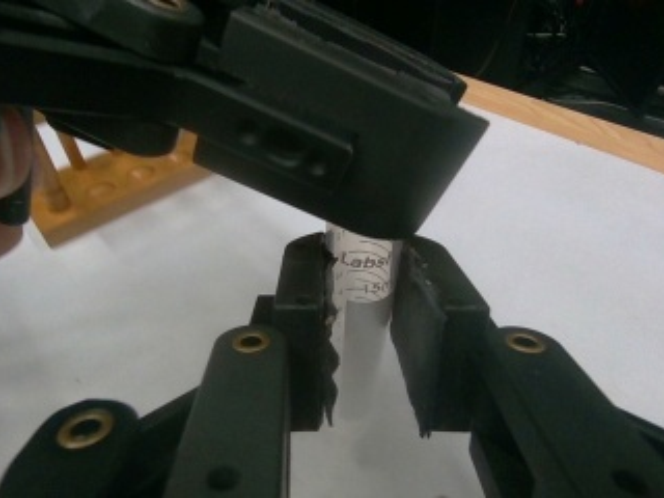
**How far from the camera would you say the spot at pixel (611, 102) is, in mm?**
It's roughly 1766 mm from the lens.

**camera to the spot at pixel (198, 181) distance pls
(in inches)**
13.1 in from the camera.

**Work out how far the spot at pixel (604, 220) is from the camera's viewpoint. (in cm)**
It's about 29.3 cm away.

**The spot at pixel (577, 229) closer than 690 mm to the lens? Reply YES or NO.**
YES

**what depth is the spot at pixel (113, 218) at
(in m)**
It's roughly 0.301 m from the lens.

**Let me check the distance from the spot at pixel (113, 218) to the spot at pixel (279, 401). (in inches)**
Just about 11.2 in.

